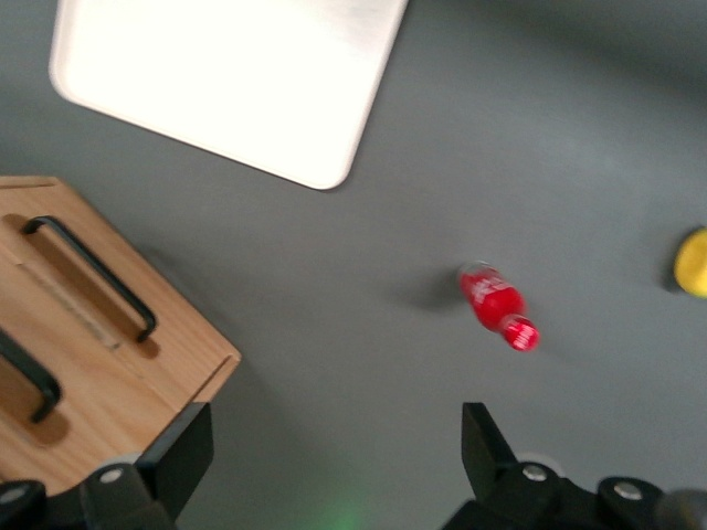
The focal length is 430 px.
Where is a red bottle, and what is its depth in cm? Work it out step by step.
Location: (497, 303)
Endpoints: (481, 323), (516, 289)
Apparent span = sqrt((516 - 481)^2 + (323 - 289)^2) = 49 px
Actual span: about 5.1 cm
Depth = focal length * actual span / apparent span = 430 * 5.1 / 49 = 44.8 cm
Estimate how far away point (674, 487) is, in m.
0.62
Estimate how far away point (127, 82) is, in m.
0.52
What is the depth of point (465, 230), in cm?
54.6
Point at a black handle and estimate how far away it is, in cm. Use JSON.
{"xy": [33, 225], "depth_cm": 44.0}
